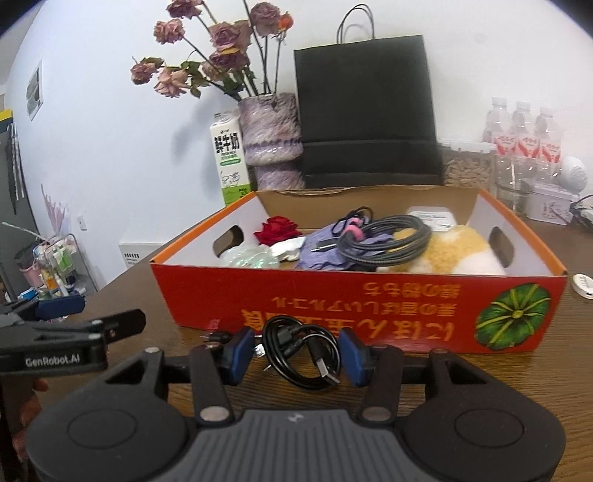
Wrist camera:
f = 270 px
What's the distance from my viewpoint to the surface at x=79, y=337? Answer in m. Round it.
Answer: 0.11m.
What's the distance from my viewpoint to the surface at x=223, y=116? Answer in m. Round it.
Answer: 0.55m.
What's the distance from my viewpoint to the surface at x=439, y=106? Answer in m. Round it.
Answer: 0.45m.
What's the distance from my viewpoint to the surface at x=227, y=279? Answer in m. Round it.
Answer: 0.19m.
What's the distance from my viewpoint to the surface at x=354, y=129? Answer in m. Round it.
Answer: 0.45m.
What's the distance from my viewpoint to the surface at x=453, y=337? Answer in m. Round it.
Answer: 0.16m.
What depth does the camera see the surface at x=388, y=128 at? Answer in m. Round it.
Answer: 0.42m.
